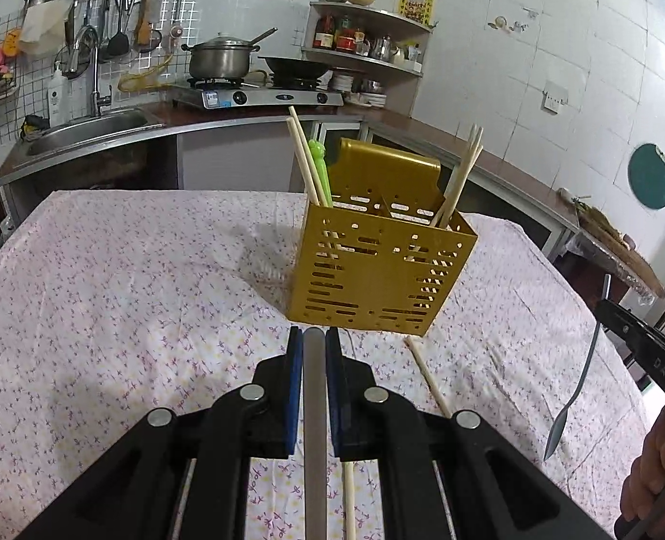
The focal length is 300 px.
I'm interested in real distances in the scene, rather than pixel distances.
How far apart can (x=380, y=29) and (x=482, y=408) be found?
2.071 m

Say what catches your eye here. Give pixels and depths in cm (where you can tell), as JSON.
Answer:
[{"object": "grey spoon", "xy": [314, 415], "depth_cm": 10.2}, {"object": "yellow slotted utensil caddy", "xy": [376, 275], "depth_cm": 26.5}, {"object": "sink", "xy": [87, 135]}, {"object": "flowered tablecloth", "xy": [120, 294], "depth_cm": 25.8}, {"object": "green utensil", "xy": [319, 169], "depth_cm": 26.4}, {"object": "pot", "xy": [219, 60], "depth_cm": 85.1}]

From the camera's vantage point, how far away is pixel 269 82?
1.252 m

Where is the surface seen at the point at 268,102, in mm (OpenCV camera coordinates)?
(-239, -645, 996)

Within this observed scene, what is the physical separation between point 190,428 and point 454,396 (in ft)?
0.881

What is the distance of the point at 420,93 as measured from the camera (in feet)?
5.300

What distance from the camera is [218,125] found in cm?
83.9

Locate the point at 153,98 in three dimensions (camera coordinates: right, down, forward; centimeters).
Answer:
(-81.9, -79.7, 102.8)

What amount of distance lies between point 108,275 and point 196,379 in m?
0.174

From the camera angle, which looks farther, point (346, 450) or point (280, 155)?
point (280, 155)

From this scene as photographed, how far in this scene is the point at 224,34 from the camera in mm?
1066

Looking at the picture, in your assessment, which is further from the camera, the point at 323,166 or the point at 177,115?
the point at 177,115

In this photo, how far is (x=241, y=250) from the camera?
35.8cm

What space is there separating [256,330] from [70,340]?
19.5 centimetres

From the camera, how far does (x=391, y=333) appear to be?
12.29 inches

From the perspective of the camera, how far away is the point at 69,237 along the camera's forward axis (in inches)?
11.54

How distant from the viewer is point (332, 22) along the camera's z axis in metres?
1.334
